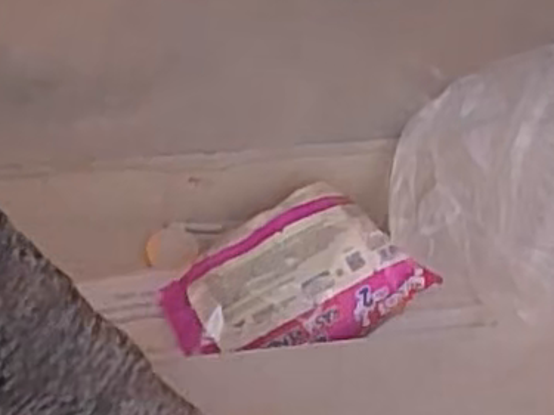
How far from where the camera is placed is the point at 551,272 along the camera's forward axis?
708 mm

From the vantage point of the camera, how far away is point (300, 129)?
72.1cm

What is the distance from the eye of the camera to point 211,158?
0.72m

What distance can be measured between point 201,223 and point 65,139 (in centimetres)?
11.6

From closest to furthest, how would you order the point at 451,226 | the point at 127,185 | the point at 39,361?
the point at 39,361 < the point at 451,226 < the point at 127,185

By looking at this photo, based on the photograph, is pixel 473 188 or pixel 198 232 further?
pixel 198 232

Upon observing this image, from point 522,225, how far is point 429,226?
0.08 meters

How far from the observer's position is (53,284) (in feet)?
1.36

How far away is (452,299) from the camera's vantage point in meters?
0.70

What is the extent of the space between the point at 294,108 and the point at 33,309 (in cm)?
36.2

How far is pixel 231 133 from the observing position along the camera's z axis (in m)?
0.72

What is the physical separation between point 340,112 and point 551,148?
5.99 inches

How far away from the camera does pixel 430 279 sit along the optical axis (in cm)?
68.8

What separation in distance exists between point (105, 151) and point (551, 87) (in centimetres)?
31.6

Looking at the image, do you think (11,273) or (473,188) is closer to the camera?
(11,273)

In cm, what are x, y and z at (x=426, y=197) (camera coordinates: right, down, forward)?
(9.9, -0.7, 66.7)

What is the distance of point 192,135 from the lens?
2.356 feet

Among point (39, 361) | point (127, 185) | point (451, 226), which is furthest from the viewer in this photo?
point (127, 185)

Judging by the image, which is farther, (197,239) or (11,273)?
(197,239)

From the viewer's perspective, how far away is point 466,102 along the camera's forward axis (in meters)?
0.68

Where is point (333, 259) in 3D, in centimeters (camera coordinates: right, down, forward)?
(3.8, 3.5, 67.3)

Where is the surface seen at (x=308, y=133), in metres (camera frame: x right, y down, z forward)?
(0.022, -0.053, 0.720)

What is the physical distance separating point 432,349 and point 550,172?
16.1 centimetres
